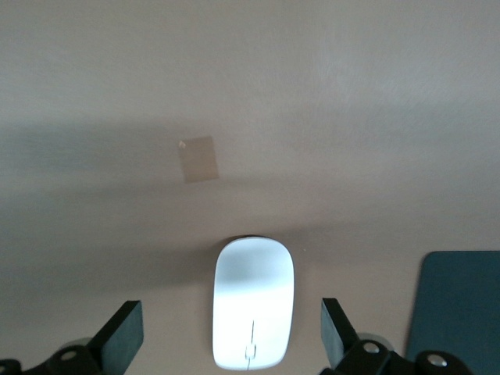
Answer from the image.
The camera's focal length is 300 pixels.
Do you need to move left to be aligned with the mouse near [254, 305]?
No.
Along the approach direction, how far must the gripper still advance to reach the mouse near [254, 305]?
That'd be 56 millimeters.
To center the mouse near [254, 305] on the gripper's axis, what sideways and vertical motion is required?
It's 12 millimeters to the right and 27 millimeters down.
